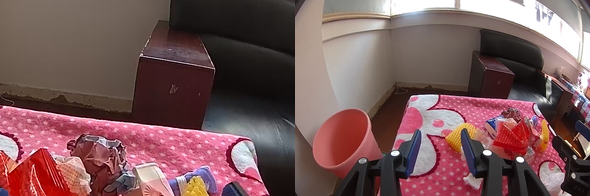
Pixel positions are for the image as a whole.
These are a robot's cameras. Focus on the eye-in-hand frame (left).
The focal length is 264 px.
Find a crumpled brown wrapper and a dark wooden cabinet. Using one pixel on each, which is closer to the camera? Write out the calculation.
Crumpled brown wrapper: pixel (100, 158), depth ≈ 25.5 cm
Dark wooden cabinet: pixel (174, 81), depth ≈ 59.7 cm
Depths: 25.5 < 59.7
Closer: crumpled brown wrapper
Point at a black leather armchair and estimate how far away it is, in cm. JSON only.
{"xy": [264, 85], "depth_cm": 96.0}
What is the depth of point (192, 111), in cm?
61.6
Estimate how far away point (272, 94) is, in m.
0.958
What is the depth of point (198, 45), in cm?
78.2
